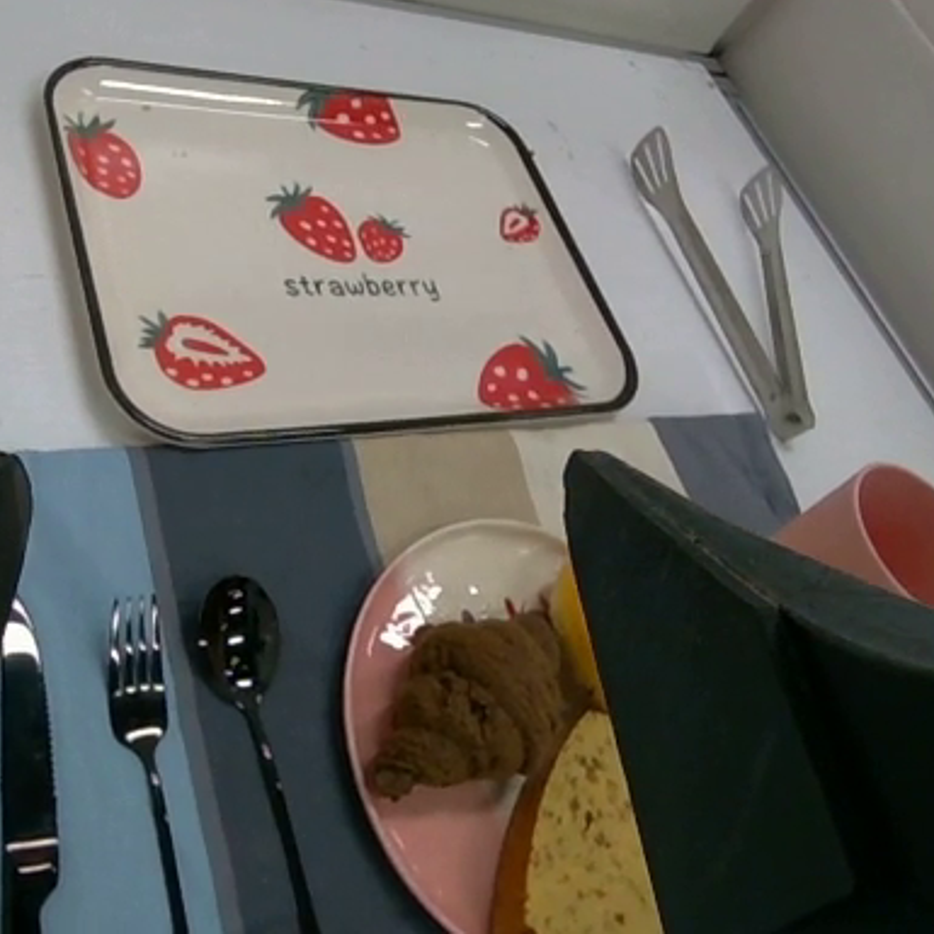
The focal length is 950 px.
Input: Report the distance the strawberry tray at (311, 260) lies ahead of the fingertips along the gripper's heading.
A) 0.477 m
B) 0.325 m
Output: B
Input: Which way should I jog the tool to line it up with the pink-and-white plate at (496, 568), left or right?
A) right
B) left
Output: A
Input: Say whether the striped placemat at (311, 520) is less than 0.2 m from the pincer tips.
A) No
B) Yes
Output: A
